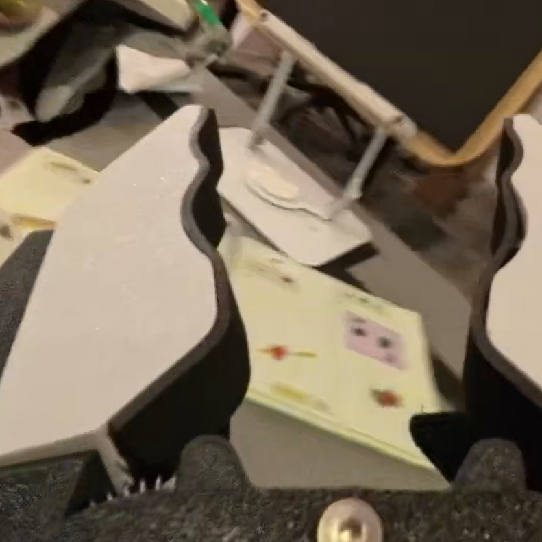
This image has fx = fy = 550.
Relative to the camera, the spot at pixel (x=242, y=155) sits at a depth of 655 mm.
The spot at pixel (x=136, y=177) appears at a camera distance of 104 mm.
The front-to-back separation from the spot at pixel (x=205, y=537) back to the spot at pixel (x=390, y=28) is 444 mm.
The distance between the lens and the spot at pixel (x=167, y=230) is 93 mm.
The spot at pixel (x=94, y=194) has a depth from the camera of 101 mm.
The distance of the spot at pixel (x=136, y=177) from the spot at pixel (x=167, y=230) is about 17 mm.
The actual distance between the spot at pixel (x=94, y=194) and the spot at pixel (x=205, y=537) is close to 63 mm.
